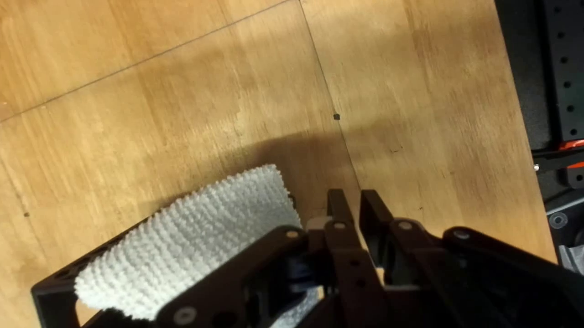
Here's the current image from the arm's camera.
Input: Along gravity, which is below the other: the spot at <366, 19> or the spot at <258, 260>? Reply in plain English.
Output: It's the spot at <366, 19>.
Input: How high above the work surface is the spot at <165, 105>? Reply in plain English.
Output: It's 0.0 centimeters up.
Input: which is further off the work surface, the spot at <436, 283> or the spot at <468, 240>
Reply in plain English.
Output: The spot at <436, 283> is higher.
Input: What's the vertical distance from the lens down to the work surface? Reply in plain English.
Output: The camera is at 29.0 centimeters.
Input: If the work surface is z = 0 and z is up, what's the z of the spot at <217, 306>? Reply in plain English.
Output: It's 21.5 centimeters up.
